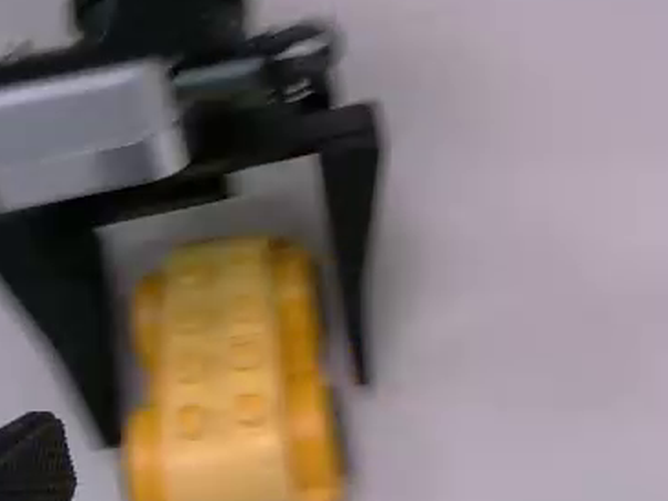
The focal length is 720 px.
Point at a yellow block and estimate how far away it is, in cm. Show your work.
Pixel: (233, 456)
Edge pixels: (147, 404), (322, 377)
Apparent span = sqrt((322 - 147)**2 + (404 - 377)**2) = 177 px
Actual span ~ 5.0 cm
Distance from the camera = focal length * actual span / apparent span = 720 * 5.0 / 177 = 20.3 cm
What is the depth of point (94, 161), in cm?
14.9
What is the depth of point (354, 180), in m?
0.212
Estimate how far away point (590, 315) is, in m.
0.255
